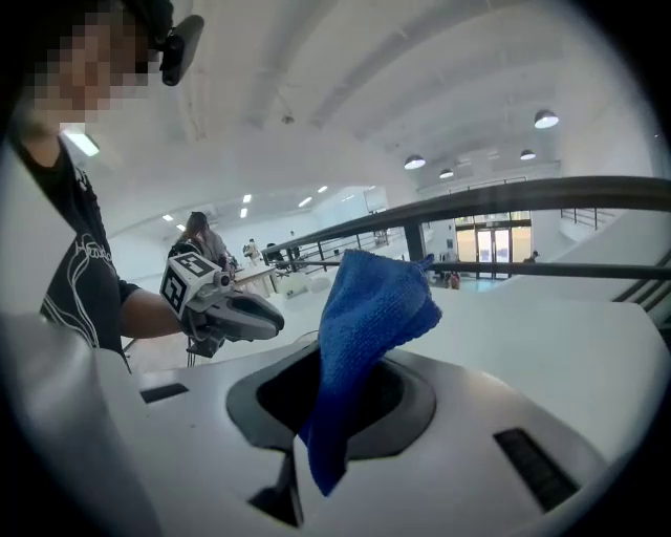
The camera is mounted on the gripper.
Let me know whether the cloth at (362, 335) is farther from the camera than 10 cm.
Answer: No.
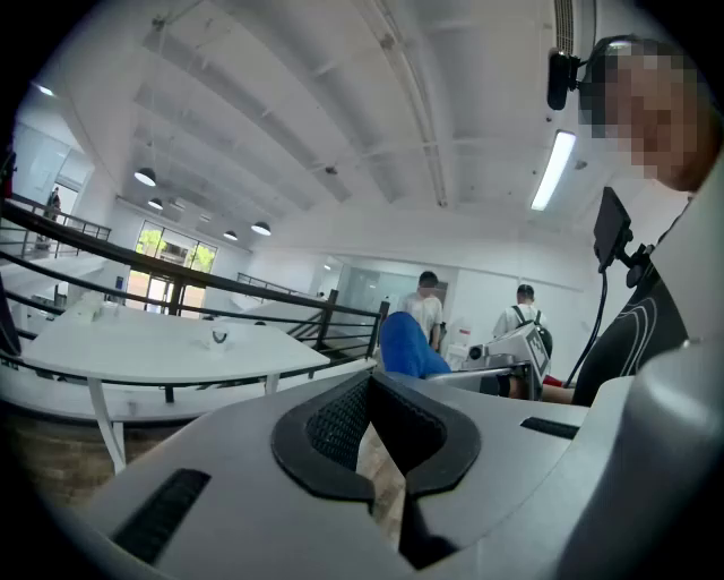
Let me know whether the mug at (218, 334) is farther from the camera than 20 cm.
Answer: Yes.
